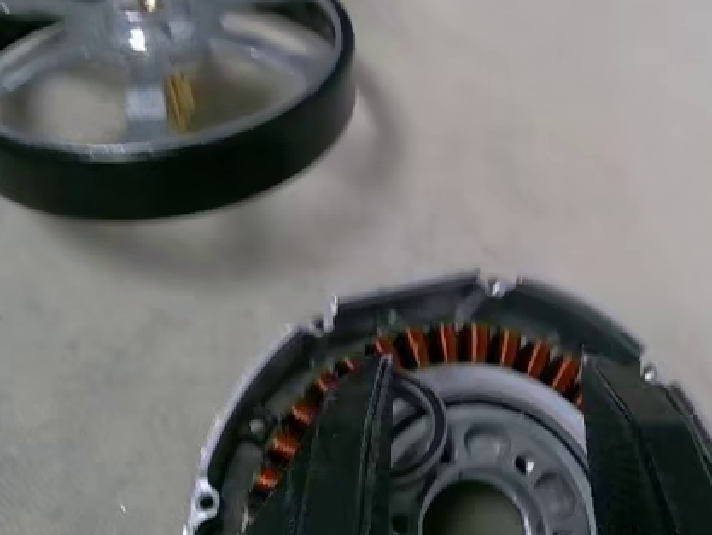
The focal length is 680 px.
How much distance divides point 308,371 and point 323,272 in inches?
1.43

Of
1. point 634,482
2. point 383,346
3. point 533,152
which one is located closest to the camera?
point 634,482

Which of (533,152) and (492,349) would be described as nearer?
(492,349)

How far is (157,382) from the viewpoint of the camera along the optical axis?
0.434 ft

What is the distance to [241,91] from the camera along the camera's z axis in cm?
16.1

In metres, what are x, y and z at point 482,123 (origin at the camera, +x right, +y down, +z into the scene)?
(0.033, -0.038, 0.176)

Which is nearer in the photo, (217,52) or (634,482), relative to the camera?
(634,482)

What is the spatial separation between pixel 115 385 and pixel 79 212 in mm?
33

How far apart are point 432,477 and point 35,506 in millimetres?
67

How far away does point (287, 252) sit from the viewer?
0.151 meters

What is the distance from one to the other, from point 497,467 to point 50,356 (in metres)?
0.085

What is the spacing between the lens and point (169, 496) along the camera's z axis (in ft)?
0.400

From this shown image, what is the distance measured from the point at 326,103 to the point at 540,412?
74mm

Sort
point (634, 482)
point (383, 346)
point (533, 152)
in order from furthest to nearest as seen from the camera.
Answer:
point (533, 152) > point (383, 346) > point (634, 482)

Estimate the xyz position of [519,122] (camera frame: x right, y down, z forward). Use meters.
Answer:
(0.044, -0.039, 0.178)

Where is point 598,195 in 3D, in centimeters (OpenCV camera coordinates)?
(6.1, -1.8, 16.8)

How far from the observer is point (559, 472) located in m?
0.111

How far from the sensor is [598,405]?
0.085 m

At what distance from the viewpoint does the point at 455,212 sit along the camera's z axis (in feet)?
0.527

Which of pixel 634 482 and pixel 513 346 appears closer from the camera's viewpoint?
pixel 634 482

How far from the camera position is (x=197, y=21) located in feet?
0.489

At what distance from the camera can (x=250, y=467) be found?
10.9cm
